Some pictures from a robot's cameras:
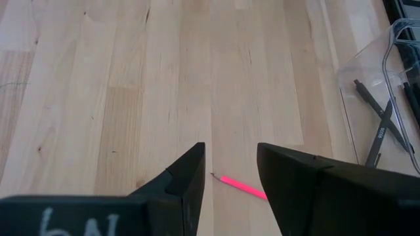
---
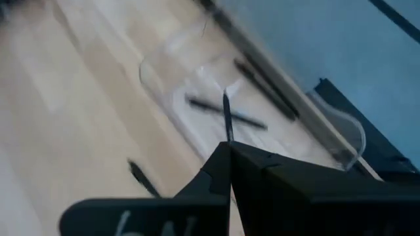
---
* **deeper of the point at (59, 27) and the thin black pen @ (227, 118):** The point at (59, 27).
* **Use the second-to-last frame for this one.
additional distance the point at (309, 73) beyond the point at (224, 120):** 0.057m.
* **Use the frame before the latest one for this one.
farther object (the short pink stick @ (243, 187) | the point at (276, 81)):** The point at (276, 81).
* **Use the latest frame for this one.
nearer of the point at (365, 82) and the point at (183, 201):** The point at (183, 201).
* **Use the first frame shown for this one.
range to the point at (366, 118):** 0.362m.
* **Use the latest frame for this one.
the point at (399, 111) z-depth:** 0.360m.
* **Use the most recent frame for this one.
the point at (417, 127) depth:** 0.350m.
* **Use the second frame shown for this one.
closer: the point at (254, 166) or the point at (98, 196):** The point at (254, 166).
